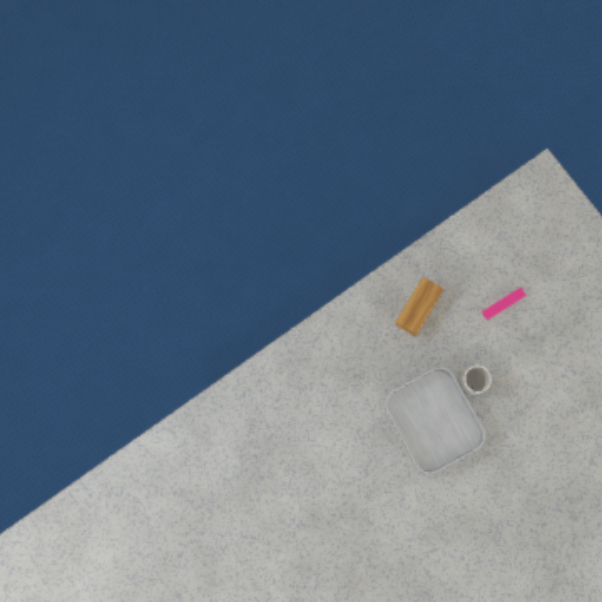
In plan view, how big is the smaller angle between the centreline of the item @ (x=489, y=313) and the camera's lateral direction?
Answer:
31 deg.
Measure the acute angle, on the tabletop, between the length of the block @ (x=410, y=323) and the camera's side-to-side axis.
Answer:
58 deg.
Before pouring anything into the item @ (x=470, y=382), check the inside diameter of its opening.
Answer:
3.2 cm.
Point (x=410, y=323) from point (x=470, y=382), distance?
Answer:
11.5 cm.
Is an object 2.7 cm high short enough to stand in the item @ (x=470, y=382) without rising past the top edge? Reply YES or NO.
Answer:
YES.
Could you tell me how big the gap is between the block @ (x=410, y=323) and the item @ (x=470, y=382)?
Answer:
8.0 cm.
